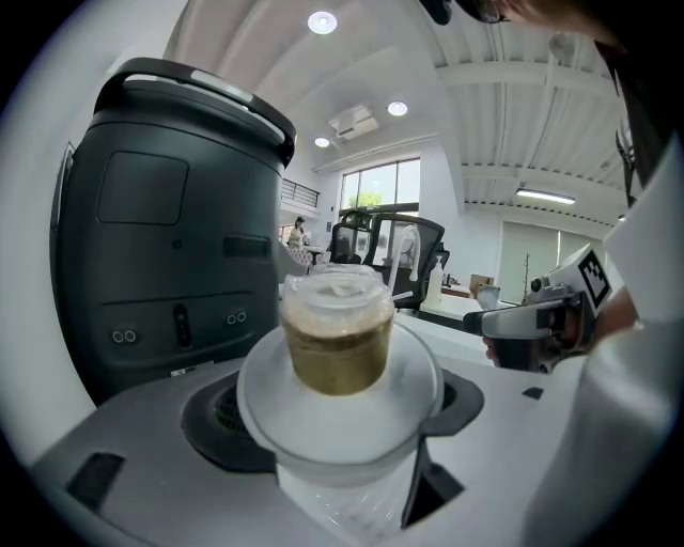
Prompt: Guess how far the spot at (412, 313) is from the lens. I need it in m.
Response: 0.96 meters

Prompt: need distance the spot at (352, 186) to the spot at (233, 283)
I need it in m.
Response: 7.12 meters

Prompt: What's farther from the viewpoint: the spot at (413, 181) or the spot at (233, 283)?
Response: the spot at (413, 181)

Prompt: How far back from the lens is the spot at (424, 158), in m?
Response: 4.15 meters

Prompt: Note to self: check how much farther the spot at (352, 186) is from the camera than the spot at (406, 136). I need it in m.
Response: 2.29 meters

Prompt: Give me the depth of the spot at (260, 322). I need it in m.
Response: 0.38 meters

